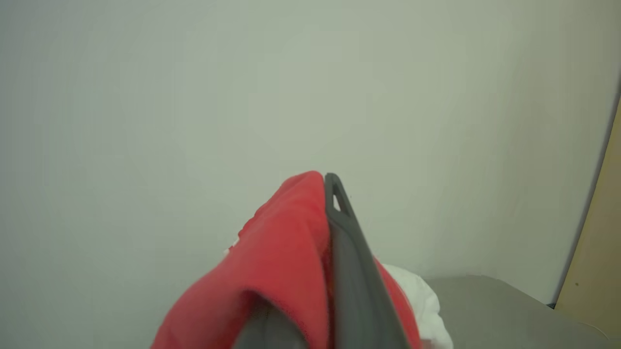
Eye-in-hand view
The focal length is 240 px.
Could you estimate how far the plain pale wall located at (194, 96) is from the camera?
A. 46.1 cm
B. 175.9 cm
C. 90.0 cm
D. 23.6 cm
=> A.
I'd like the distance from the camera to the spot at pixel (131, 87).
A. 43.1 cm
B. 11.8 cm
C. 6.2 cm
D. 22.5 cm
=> A.
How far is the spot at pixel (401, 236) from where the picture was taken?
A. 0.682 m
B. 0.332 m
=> A.
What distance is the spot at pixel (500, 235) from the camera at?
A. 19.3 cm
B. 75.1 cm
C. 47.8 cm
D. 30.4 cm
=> B.
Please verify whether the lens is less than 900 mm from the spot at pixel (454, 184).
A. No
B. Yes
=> B.
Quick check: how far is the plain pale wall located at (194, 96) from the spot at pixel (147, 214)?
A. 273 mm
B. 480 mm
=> A.
